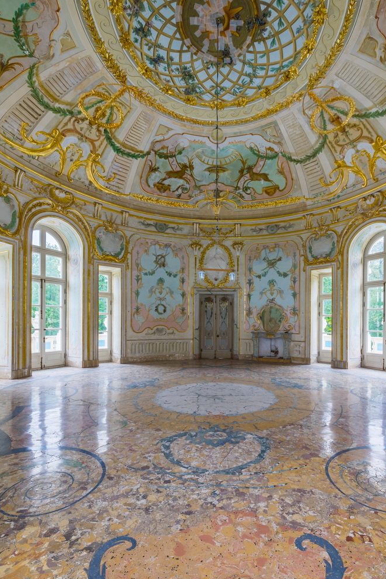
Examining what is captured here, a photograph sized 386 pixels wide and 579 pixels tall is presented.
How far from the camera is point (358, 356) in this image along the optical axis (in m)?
8.87

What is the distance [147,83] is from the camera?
773cm

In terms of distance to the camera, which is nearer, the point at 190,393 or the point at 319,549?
the point at 319,549

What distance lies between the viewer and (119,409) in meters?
4.60

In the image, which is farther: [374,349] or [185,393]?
[374,349]

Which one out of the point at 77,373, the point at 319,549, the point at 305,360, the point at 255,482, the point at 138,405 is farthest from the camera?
the point at 305,360

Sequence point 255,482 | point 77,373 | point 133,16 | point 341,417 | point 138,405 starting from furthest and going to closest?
point 77,373 > point 133,16 > point 138,405 > point 341,417 > point 255,482

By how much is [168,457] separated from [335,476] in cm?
158

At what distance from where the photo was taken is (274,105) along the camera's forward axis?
26.8 feet

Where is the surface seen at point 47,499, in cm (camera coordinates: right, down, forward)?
(-112, 162, 223)

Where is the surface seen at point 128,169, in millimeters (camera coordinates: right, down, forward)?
(-1952, -3647, 9995)

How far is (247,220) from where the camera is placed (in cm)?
1107

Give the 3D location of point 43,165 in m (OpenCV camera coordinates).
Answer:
(-3.79, -3.09, 8.35)

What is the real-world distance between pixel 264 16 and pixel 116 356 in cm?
930

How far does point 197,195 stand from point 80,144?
13.1 ft

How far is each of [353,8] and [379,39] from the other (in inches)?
33.5

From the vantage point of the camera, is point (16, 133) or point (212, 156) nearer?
point (16, 133)

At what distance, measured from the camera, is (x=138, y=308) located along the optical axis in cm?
1041

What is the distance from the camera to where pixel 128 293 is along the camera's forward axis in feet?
33.6

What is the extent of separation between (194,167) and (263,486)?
32.8 ft

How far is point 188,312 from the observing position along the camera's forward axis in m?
11.2

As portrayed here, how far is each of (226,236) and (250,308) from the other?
281cm

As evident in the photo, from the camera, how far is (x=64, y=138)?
8333mm
